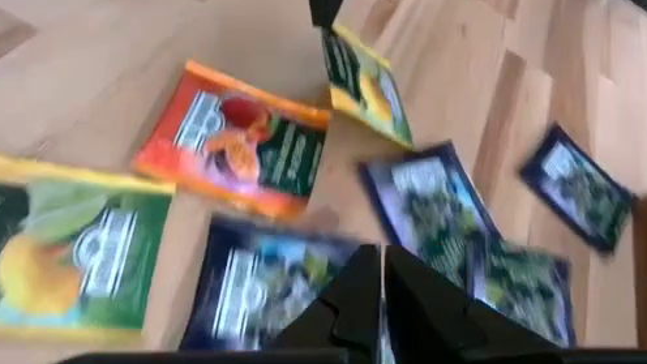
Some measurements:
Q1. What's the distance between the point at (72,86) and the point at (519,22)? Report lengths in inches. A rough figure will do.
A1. Around 13 in

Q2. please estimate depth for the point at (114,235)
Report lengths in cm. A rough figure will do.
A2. Around 16 cm

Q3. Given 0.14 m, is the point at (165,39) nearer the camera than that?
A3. No

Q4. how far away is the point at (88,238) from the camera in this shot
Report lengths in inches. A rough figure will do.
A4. Around 6 in

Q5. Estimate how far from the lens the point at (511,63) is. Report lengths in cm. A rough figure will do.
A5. Around 32 cm

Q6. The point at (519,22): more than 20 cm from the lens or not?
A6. Yes

